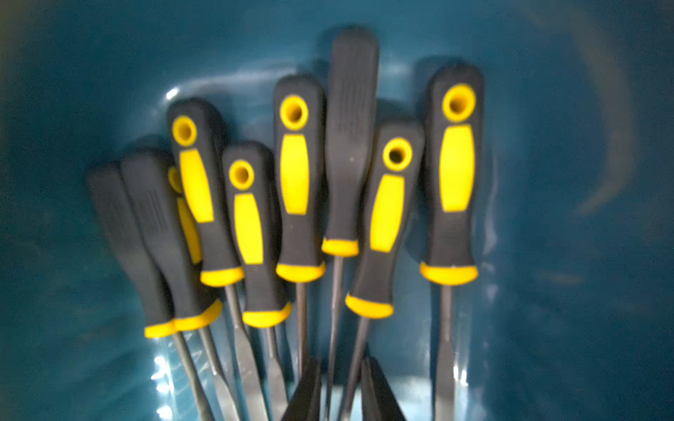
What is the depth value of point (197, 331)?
10.1 cm.
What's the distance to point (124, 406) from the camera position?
9.2 cm.
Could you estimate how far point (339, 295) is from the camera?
9.0 cm.
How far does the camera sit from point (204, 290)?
9.0 cm.
